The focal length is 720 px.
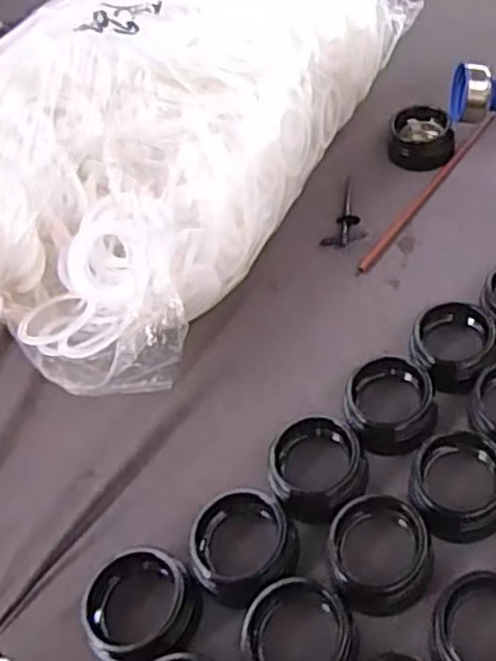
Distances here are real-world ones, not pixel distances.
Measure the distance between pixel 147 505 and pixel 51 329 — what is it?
146mm

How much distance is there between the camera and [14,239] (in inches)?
21.50

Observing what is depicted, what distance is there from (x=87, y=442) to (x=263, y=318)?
15.8cm

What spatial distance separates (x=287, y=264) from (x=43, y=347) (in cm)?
20.5

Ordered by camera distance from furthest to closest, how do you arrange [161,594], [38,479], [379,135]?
1. [379,135]
2. [38,479]
3. [161,594]

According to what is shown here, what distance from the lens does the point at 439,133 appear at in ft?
2.210

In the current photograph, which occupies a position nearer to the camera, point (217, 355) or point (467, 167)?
point (217, 355)

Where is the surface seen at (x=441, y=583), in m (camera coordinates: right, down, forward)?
(0.123, 0.155, 0.446)

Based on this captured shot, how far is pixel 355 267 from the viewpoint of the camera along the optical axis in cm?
61.3

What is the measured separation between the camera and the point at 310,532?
1.578 feet

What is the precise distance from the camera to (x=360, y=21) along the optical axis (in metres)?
0.648

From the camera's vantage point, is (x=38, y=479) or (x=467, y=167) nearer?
(x=38, y=479)

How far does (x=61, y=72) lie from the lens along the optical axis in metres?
0.558

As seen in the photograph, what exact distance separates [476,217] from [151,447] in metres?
0.335

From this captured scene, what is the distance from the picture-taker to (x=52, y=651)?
0.488 m

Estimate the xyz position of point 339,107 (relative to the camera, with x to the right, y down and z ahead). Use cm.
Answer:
(8.8, -21.1, 65.2)

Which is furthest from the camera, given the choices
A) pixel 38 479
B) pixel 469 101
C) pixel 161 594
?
pixel 469 101

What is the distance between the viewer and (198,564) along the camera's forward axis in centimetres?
47.7

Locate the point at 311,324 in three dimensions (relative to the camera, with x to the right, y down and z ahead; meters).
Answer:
(0.055, -0.007, 0.581)

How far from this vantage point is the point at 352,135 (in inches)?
27.89

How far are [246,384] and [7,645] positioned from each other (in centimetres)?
22.0

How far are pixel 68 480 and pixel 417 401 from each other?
25.0 centimetres

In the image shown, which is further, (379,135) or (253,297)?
(379,135)
